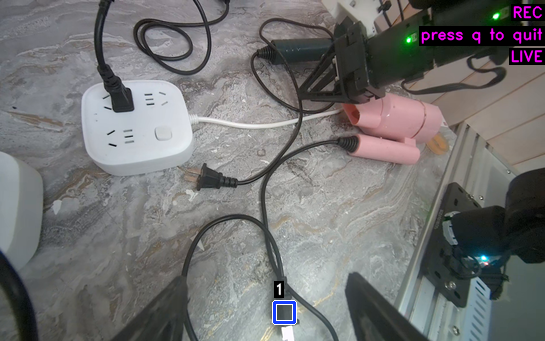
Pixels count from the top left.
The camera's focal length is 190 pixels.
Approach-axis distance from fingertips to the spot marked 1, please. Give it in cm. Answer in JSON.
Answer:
{"value_cm": 4.2}
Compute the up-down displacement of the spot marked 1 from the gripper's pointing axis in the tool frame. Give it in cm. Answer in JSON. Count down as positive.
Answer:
{"down_cm": 10.0}
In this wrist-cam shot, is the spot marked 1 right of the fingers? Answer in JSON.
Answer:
{"value": true}
